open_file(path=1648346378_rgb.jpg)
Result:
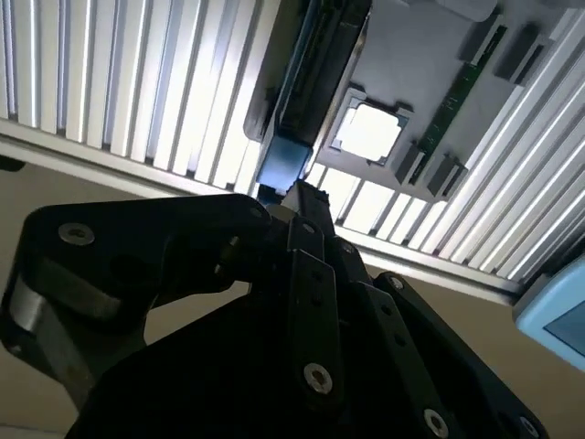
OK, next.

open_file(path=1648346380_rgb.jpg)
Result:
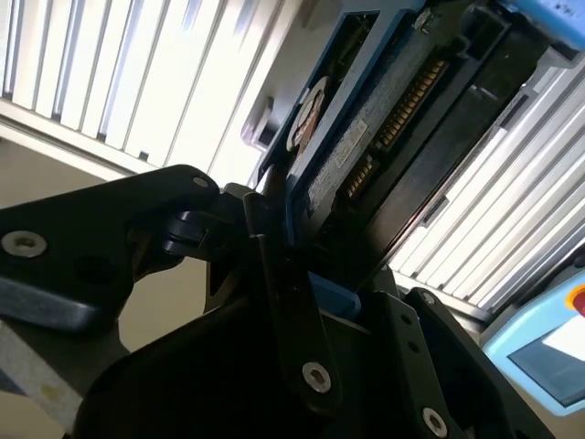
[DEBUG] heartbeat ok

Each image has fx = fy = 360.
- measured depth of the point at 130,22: 29cm
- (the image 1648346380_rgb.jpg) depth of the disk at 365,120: 11cm
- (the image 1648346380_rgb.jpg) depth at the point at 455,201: 37cm
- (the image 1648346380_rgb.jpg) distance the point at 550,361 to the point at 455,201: 25cm
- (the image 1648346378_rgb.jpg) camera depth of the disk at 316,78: 16cm
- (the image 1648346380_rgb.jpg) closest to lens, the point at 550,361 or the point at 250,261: the point at 250,261
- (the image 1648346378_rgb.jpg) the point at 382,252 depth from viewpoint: 41cm
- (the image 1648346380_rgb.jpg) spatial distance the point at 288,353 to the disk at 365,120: 7cm
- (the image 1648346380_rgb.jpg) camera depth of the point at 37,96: 31cm
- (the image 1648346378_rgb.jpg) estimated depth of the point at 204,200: 10cm
